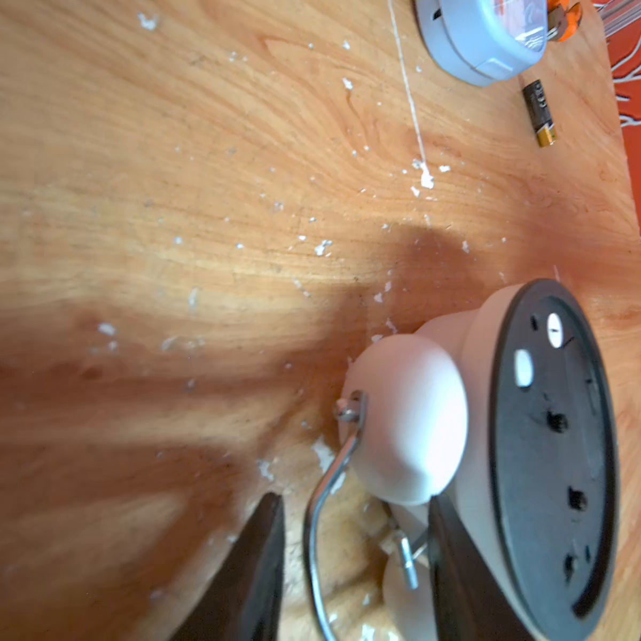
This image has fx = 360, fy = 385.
> Shift needed to aim at the black-and-gold battery, excluding any forward motion, in m? Positive means left and down.
-0.141, -0.100
> remaining gripper advance to the black-and-gold battery, in m?
0.277
